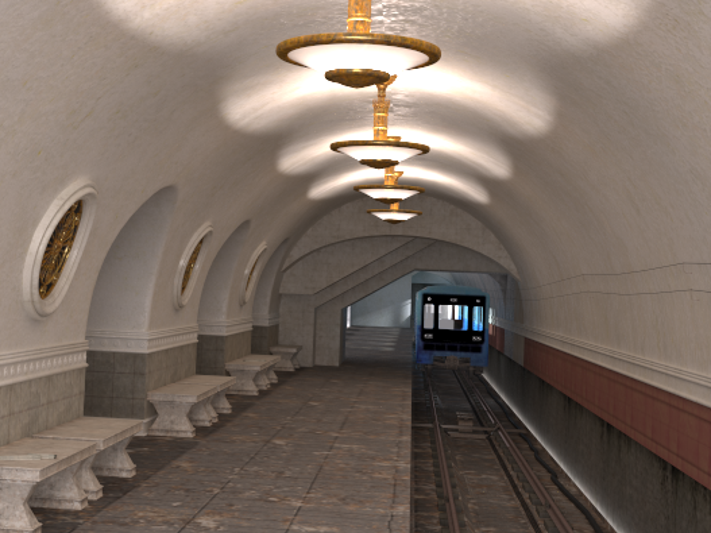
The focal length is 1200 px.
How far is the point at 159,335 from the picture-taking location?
14.7 m

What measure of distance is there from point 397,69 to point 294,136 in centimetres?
790

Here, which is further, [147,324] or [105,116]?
[147,324]

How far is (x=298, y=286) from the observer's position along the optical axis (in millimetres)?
27481

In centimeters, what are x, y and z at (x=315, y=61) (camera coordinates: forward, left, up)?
(717, 24, 123)

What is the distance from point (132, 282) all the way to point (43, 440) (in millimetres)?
4705

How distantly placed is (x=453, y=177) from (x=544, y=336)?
3974 millimetres

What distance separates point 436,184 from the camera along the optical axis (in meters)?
23.1

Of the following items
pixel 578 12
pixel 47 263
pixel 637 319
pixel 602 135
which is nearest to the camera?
pixel 578 12

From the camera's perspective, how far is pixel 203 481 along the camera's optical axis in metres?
11.1

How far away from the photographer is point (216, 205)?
1548 centimetres

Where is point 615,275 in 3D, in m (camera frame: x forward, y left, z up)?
(14.26, -3.01, -0.10)

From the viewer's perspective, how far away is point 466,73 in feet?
37.5

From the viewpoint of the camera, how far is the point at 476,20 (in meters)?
9.23

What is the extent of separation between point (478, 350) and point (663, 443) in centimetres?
2458

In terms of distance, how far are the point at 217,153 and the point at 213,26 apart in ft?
14.5

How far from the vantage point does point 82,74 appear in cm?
797

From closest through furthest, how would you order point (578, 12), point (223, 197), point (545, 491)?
point (578, 12) → point (223, 197) → point (545, 491)

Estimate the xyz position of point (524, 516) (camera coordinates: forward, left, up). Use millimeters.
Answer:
(16651, -2265, -3379)

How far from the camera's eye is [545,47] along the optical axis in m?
9.23

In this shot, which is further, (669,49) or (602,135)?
(602,135)

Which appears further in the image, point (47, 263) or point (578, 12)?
point (47, 263)

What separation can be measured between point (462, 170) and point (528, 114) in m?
7.35
